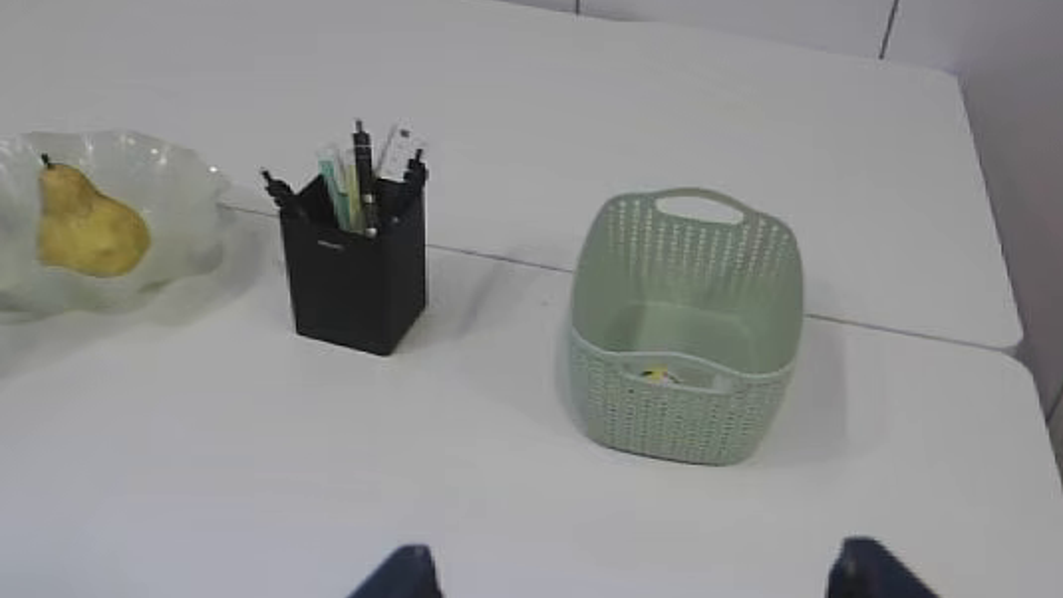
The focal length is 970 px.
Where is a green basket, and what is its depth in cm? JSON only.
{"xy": [686, 314], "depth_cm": 77.7}
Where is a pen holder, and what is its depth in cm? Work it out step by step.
Location: (360, 289)
Opposite edges: (286, 268), (423, 264)
Span in the image = √((423 - 286)² + (268 - 264)²) = 137 px
Physical span ≈ 9.4 cm
Distance = focal length × physical span / span in the image = 970 × 9.4 / 137 = 66.6 cm
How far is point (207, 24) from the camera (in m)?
1.10
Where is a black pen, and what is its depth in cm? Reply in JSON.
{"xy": [360, 136], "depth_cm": 66.5}
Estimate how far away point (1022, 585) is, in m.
0.60
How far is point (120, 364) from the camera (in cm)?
67.1
